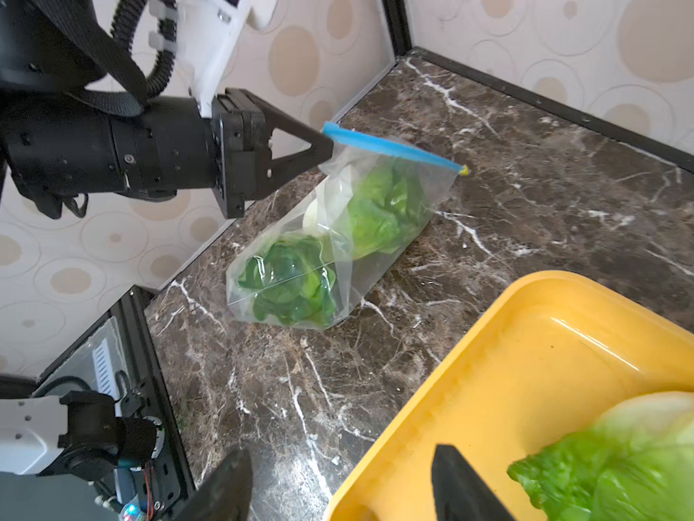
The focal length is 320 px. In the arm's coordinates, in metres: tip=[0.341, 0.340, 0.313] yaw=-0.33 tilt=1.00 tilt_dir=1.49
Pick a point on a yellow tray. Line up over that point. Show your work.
Yellow tray: at (565, 349)
Spot straight below the gripper: (443, 464)
Offset right in the image: about 0.140 m
Offset up in the image: about 0.101 m
Image right, in the arm's axes = (cos(yaw), sin(yaw)) = (cos(-0.33), sin(-0.33)) = (0.946, -0.324)
Image up, in the arm's axes = (-sin(yaw), cos(yaw)) = (0.324, 0.946)
Move = offset right * image right + offset up * image up = 0.140 * (0.946, -0.324) + 0.101 * (0.324, 0.946) = (0.165, 0.050) m
Goal = tip + move = (0.341, 0.340) + (0.165, 0.050) = (0.506, 0.390) m
Length of the move = sqrt(0.165^2 + 0.050^2) = 0.172 m
Already lined up (within 0.02 m)? 0.172 >= 0.02, so no
